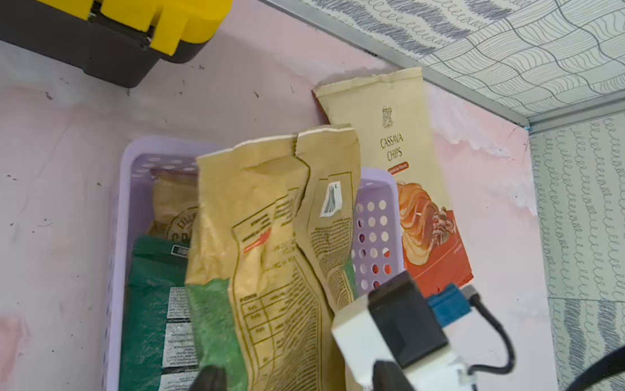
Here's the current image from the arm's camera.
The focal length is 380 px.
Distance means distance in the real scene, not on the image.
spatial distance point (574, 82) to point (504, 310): 40 cm
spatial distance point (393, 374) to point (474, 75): 67 cm
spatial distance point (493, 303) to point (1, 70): 67 cm
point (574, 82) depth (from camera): 69 cm
